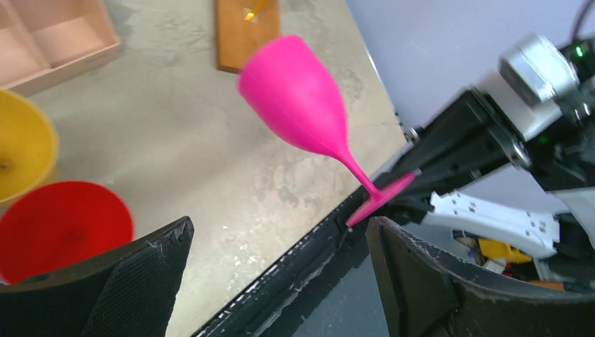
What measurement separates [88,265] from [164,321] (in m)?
0.045

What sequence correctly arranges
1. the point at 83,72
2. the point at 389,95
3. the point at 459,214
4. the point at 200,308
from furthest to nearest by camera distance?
the point at 389,95 → the point at 459,214 → the point at 200,308 → the point at 83,72

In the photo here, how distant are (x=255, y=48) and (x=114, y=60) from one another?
0.216 m

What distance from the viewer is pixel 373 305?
61.2 cm

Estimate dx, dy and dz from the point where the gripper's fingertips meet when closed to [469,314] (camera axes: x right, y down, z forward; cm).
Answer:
(4.8, 0.9, -7.7)

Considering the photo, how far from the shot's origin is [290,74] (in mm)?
258

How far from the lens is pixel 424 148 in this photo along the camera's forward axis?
10.57 inches

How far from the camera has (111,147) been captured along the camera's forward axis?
1.262ft

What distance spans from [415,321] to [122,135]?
412 mm

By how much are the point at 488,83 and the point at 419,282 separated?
0.212 metres

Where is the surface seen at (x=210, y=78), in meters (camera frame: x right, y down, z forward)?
(-0.147, -0.147, 0.480)

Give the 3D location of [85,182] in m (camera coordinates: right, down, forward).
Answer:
(-0.165, 0.009, 0.227)

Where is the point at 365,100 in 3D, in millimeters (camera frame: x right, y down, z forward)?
(150, -167, 707)

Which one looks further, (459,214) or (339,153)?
(459,214)

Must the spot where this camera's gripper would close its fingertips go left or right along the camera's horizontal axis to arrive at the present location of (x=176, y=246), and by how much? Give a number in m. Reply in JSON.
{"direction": "left", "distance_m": 0.046}

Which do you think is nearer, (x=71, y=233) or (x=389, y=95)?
(x=71, y=233)

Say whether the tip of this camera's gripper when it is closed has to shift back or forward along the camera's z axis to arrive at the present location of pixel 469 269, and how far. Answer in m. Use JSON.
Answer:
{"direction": "back", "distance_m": 0.063}

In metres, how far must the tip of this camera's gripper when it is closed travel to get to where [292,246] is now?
0.393

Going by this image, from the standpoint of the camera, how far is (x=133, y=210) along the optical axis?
390mm

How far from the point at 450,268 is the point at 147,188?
0.404 metres

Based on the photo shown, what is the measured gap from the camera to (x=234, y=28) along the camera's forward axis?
0.498 meters

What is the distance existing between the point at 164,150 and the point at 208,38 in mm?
203

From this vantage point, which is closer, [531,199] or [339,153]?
[339,153]

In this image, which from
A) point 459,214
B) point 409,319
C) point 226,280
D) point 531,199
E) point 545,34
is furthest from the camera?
point 531,199

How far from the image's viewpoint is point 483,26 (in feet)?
1.958

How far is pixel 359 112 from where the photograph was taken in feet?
2.251

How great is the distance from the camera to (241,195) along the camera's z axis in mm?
483
